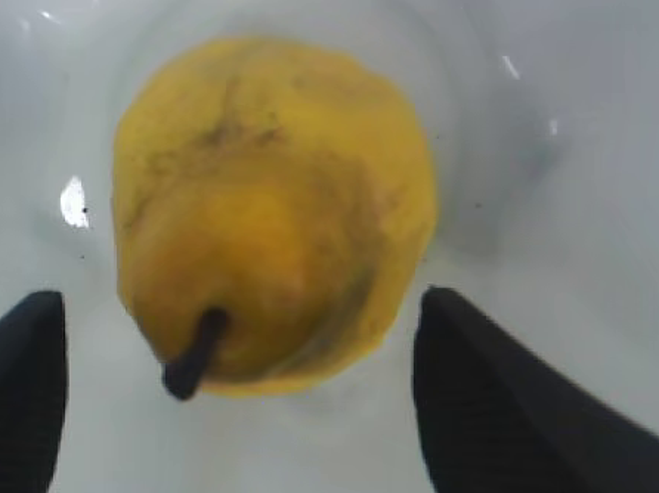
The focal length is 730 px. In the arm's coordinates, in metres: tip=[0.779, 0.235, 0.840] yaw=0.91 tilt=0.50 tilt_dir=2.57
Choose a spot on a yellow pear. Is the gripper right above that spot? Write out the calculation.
Yellow pear: pixel (274, 210)
Where the gripper would land: (240, 341)
Gap right in the image ≈ 0.005 m
Gap up in the image ≈ 0.021 m
Image right, in the arm's axes = (cos(yaw), sin(yaw)) = (cos(0.91), sin(0.91)) = (0.614, 0.790)
Image up, in the arm's axes = (-sin(yaw), cos(yaw)) = (-0.790, 0.614)
Move = gap right × image right + gap up × image up = 0.005 × (0.614, 0.790) + 0.021 × (-0.790, 0.614) = (-0.014, 0.017) m
New position = tip + move = (0.779, 0.235) + (-0.014, 0.017) = (0.765, 0.252) m
Distance to move = √((-0.014)² + 0.017²) = 0.022 m
Lined up (within 0.02 m)? 0.022 ≥ 0.02, so no
